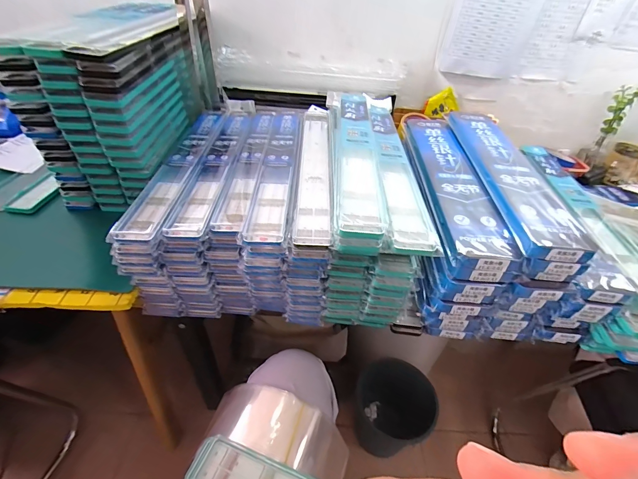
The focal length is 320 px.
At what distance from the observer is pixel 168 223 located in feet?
1.545

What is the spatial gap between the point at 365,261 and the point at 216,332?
2.142 ft

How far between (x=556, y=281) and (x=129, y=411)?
1.243 meters

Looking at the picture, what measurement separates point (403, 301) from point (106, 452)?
1129mm

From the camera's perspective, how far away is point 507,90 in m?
0.864

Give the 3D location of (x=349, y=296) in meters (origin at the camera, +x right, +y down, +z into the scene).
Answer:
(0.048, 0.088, 0.496)

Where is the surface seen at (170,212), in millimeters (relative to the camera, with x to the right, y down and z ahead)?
(-228, -42, 492)

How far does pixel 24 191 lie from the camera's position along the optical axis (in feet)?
2.378

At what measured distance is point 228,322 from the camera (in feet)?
3.149

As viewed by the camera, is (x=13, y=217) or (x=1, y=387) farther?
(x=1, y=387)

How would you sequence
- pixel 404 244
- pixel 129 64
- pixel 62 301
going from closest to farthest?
pixel 404 244, pixel 62 301, pixel 129 64

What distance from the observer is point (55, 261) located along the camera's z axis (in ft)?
2.795

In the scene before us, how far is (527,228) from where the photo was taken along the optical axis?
0.421 m

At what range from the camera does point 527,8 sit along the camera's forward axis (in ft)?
2.513

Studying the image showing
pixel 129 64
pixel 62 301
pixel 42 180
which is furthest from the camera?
pixel 42 180

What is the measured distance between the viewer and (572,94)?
0.885 m

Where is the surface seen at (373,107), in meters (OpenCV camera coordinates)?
(0.120, -0.291, 0.708)

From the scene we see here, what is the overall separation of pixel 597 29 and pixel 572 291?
0.767 m

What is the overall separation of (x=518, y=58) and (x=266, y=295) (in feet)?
2.892

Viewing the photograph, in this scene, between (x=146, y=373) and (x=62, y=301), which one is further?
(x=146, y=373)

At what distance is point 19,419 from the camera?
956 mm

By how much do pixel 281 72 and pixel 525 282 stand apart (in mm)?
788

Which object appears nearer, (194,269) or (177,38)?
(194,269)
